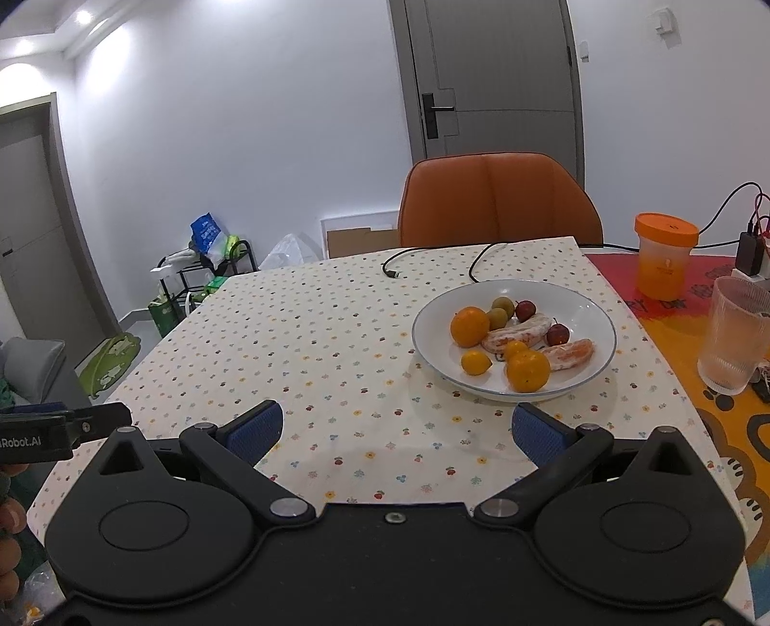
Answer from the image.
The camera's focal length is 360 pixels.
- Planning a pinch grasp on the large orange @ (469, 327): how wide is it, in millimeters? Number only.
= 42
- How far apart are the orange-lidded jar @ (667, 238) and the small yellow fruit @ (474, 361) in real space, point to point, in millimeters? Number only.
= 317
